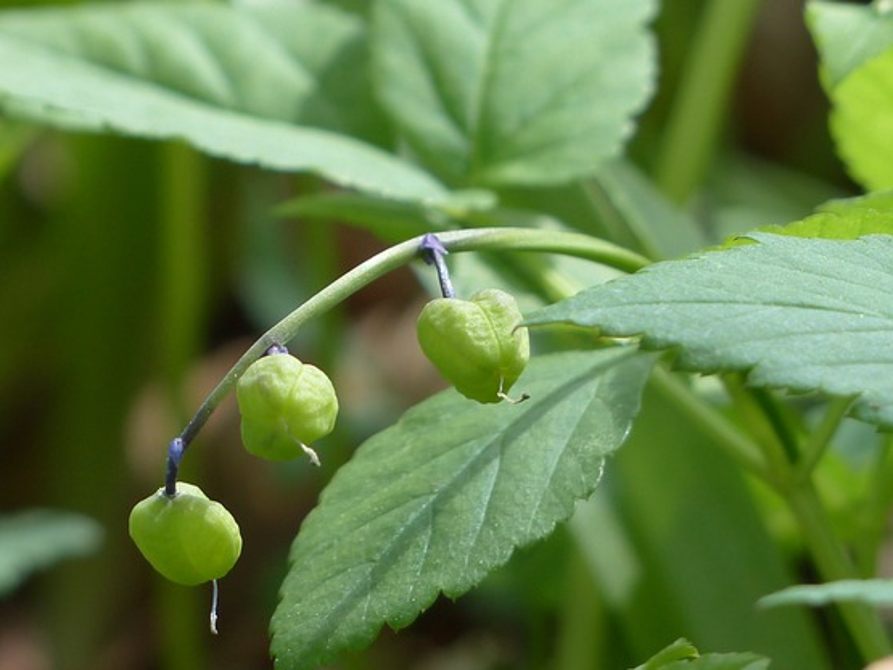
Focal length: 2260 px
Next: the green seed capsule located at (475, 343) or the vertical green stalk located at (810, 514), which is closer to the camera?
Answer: The green seed capsule
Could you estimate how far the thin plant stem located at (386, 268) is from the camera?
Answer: 15.3 centimeters
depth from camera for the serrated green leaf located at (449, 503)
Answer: 16.0 centimeters
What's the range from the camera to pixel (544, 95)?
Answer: 20.0 centimeters
